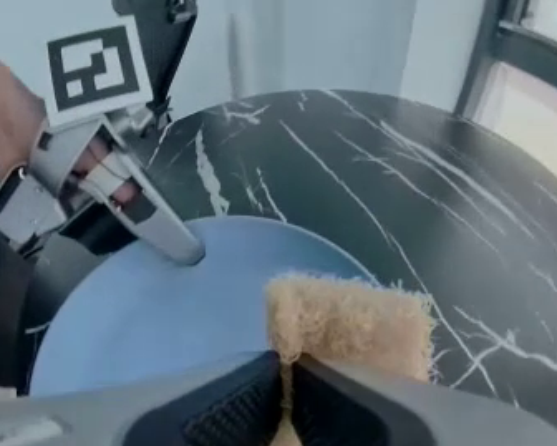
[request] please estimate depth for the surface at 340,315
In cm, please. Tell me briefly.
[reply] The estimated depth of the surface at 340,315 from the camera is 10.3 centimetres.
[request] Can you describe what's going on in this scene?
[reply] A gripper at the bottom of the view pinches a tan, fibrous sponge over a blue plate on a dark, marble-patterned table. On the left, a second gripper with a black-and-white square marker reaches to the plate's edge, with a person's hand visible beside it. Behind the table is a pale wall, with a dark frame at the upper right.
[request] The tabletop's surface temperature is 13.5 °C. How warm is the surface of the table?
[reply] 13.5 °C
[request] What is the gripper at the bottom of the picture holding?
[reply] A tan, rough-textured sponge
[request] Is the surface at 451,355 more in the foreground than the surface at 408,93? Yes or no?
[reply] Yes
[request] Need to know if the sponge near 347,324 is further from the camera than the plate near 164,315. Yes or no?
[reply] No
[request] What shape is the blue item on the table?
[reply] Round
